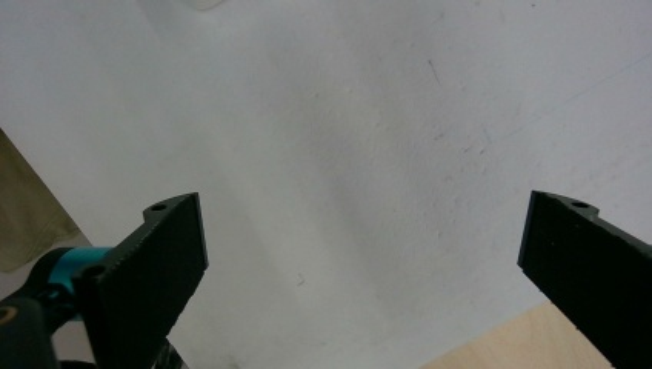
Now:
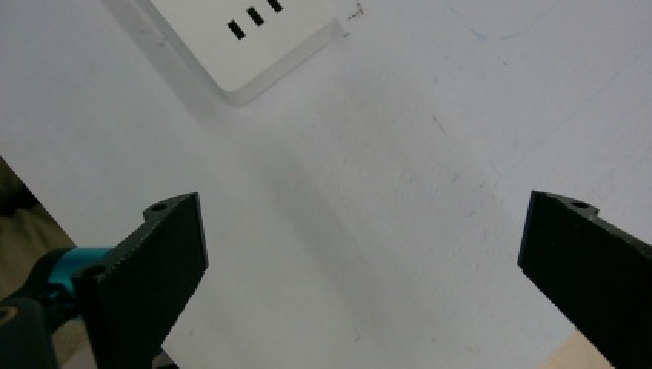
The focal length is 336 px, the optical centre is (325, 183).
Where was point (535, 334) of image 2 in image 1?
[483, 309]
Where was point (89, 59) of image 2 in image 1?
out of view
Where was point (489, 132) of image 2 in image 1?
[491, 90]
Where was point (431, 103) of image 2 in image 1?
[430, 43]
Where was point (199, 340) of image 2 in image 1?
hidden
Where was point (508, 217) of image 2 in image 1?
[487, 189]
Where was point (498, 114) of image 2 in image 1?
[508, 70]
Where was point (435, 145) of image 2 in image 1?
[425, 94]
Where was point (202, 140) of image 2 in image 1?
[156, 46]
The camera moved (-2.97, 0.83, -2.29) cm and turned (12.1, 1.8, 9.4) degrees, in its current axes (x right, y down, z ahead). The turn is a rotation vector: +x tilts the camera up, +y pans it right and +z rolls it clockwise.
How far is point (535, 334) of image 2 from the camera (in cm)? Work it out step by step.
Match in image 1: (483, 309)
Lens distortion: small
Corrected for the turn = (483, 309) rotated by (-12.1, -1.8, -9.4) degrees = (511, 364)
Shift in y = 364 - 334 = 30 px
Pixels from centre = 364 - 183 = 181 px
Depth = (focal length × move down - pixels from centre × move ahead) / shift = (336 × 0.83 - 181 × (-2.29)) / 30 = (278.88 - (-414.49)) / 30 = 693.37 / 30 = 23.1 cm
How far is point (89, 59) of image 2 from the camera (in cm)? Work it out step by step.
Match in image 1: out of view, so can't triangulate
Depth ≈ 21.5 cm
